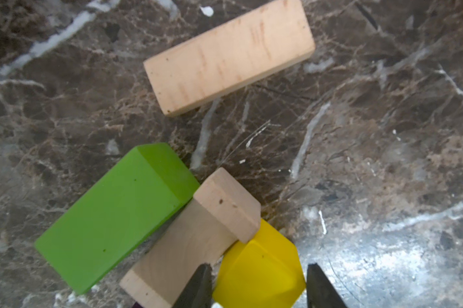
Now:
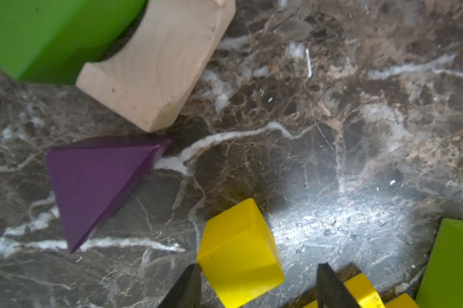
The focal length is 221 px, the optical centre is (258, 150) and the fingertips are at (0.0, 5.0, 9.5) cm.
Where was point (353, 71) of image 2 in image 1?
[367, 225]
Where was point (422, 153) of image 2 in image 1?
[451, 295]
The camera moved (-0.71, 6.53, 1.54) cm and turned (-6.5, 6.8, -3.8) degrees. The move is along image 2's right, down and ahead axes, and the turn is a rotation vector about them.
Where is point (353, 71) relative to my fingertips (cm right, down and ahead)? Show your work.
Match in image 1: (367, 225)
Lens distortion: small
Without the rotation = (367, 225) rotated by (6.5, -6.8, 3.8) degrees = (329, 201)
Disparity in y = 201 − 71 = 130 px
Pixels from centre = 201 − 150 = 51 px
Depth = (focal length × move down − pixels from centre × move ahead) ÷ disparity = (221 × 6.53 − 51 × 1.54) ÷ 130 = (1443.13 − 78.54) ÷ 130 = 1364.59 ÷ 130 = 10.5 cm
Right of the camera ≈ 4.5 cm
Down from the camera ≈ -3.6 cm
From the fingertips = (right, down, depth) − fingertips = (4.5, -3.6, 10.5) − (0.0, 5.0, 9.5) = (4.5, -8.6, 1.0) cm
Is that point where the fingertips would close? no
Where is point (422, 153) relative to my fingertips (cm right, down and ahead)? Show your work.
Match in image 1: (451, 295)
Lens distortion: small
Without the rotation = (451, 295) rotated by (6.5, -6.8, 3.8) degrees = (391, 261)
Disparity in y = 261 − 153 = 108 px
Pixels from centre = 261 − 150 = 111 px
Depth = (focal length × move down − pixels from centre × move ahead) ÷ disparity = (221 × 6.53 − 111 × 1.54) ÷ 108 = (1443.13 − 170.94) ÷ 108 = 1272.19 ÷ 108 = 11.8 cm
Right of the camera = (x − centre x) × depth ÷ focal length = (422 − 258) × 11.8 ÷ 221 = 8.8 cm
Down from the camera = (y − centre y) × depth ÷ focal length = (153 − 150) × 11.8 ÷ 221 = 0.2 cm
From the fingertips = (right, down, depth) − fingertips = (8.8, 0.2, 11.8) − (0.0, 5.0, 9.5) = (8.8, -4.8, 2.3) cm
Is that point where the fingertips would close? no
